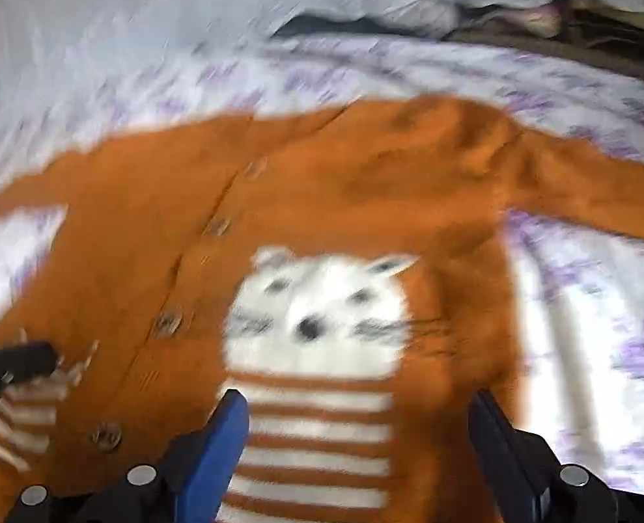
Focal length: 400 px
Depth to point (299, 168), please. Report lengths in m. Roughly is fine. Maybe 0.25m.
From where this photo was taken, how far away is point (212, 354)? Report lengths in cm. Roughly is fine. It's 15cm away.
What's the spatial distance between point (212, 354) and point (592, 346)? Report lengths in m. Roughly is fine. Somewhere around 0.16m.
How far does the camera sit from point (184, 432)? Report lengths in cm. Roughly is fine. 13cm, roughly.
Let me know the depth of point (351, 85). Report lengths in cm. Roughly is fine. 38cm or so.
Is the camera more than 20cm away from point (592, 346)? nope
